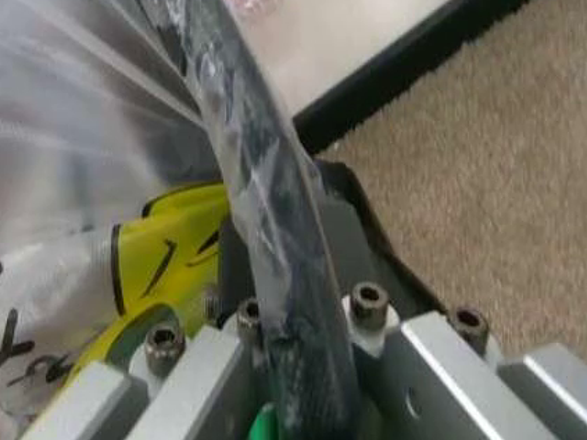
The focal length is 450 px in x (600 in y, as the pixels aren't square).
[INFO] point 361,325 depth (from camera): 9.7 cm
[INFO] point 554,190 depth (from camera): 40.1 cm
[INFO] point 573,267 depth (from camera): 37.5 cm
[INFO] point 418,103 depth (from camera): 48.2 cm
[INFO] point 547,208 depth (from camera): 39.8 cm
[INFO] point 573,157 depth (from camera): 40.5 cm
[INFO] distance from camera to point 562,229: 38.8 cm
